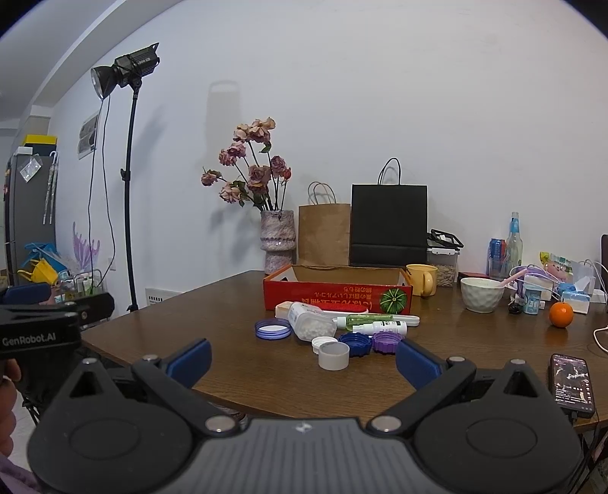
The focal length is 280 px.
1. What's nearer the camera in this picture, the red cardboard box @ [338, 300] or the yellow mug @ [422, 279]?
The red cardboard box, by the look of it.
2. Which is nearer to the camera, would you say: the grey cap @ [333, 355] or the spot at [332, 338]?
Closer: the grey cap @ [333, 355]
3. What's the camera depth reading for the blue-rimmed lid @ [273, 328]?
The blue-rimmed lid @ [273, 328] sits about 50.1 cm away.
